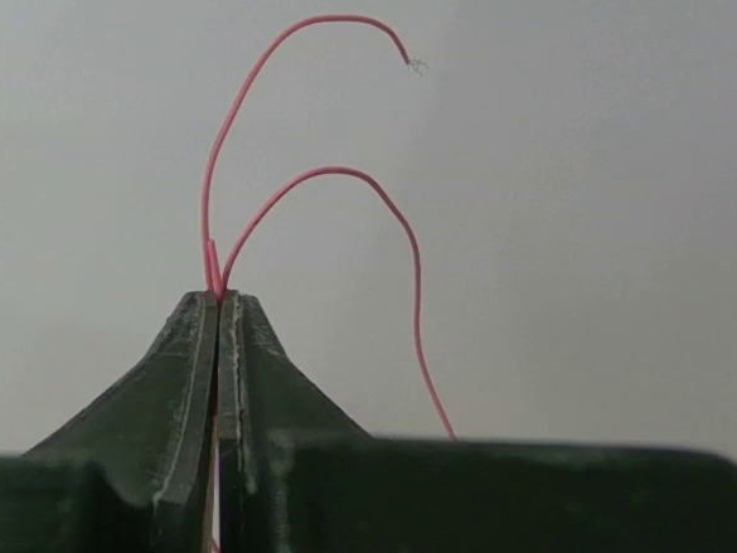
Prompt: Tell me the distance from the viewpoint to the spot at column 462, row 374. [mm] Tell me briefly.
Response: The z-distance from the camera to the spot at column 462, row 374 is 505 mm.

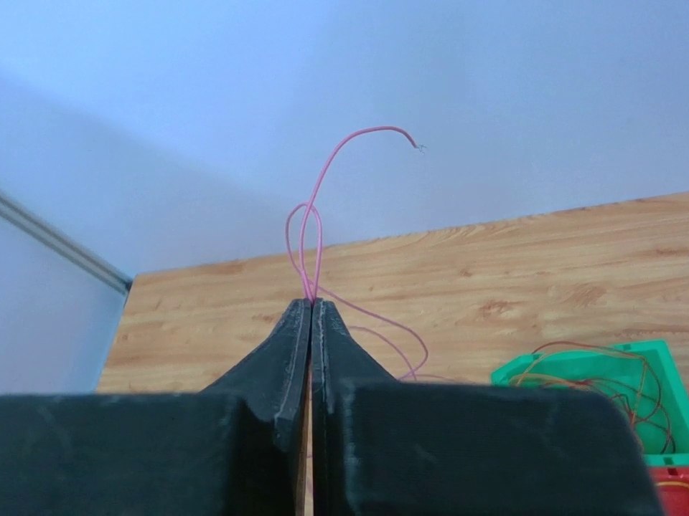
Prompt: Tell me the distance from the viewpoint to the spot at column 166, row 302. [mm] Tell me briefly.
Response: The z-distance from the camera to the spot at column 166, row 302 is 919 mm.

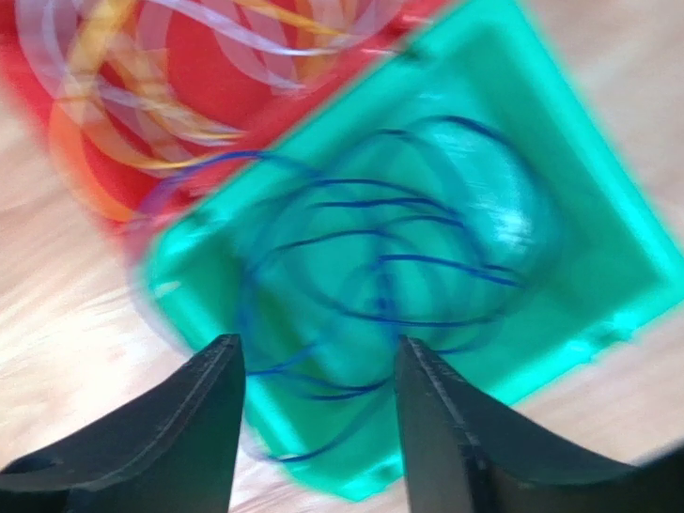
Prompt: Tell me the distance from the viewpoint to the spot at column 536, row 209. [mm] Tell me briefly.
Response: The z-distance from the camera to the spot at column 536, row 209 is 271 mm.

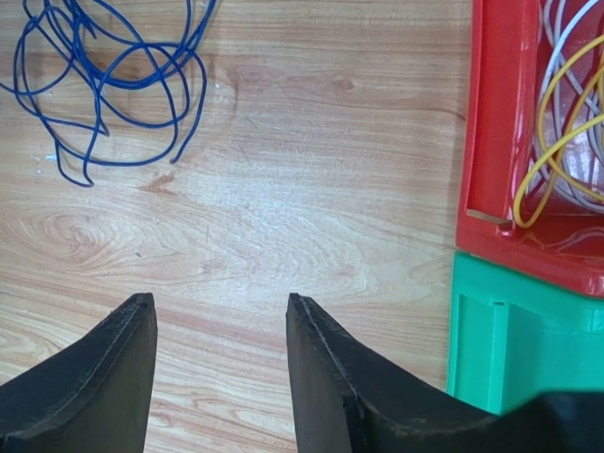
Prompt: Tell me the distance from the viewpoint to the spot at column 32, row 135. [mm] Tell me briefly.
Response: The z-distance from the camera to the spot at column 32, row 135 is 321 mm.

